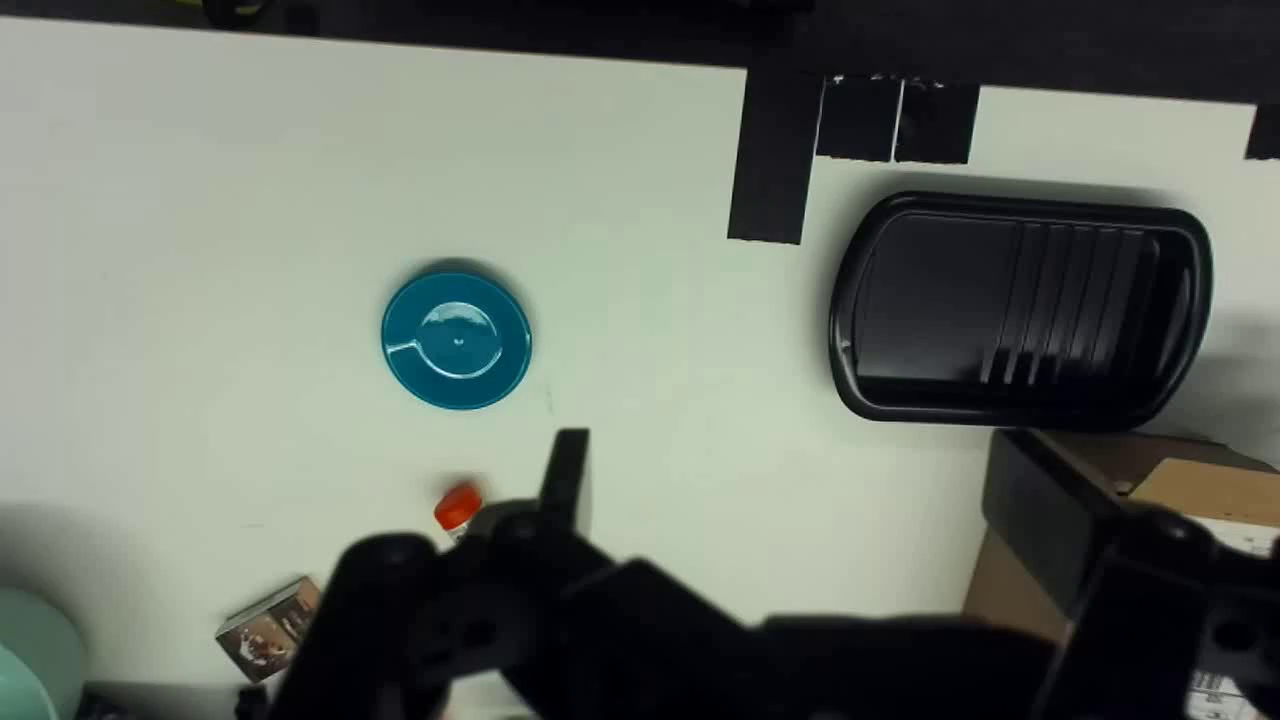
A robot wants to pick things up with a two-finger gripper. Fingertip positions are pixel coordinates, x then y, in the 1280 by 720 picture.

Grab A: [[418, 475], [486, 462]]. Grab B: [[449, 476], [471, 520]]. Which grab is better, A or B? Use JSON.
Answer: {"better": "B", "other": "misses"}

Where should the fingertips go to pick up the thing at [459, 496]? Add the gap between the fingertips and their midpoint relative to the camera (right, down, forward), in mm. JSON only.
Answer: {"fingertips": [[453, 473], [471, 524]], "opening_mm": 43, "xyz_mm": [-130, 98, 527]}

